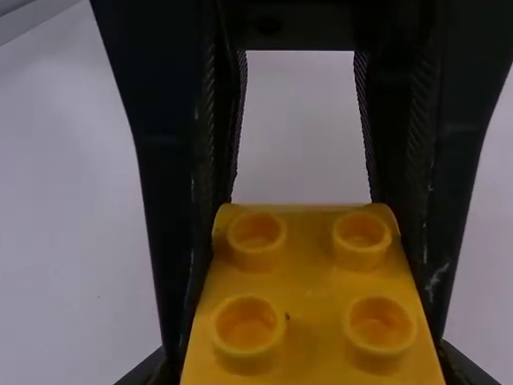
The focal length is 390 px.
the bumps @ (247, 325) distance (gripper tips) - 4.4 centimetres
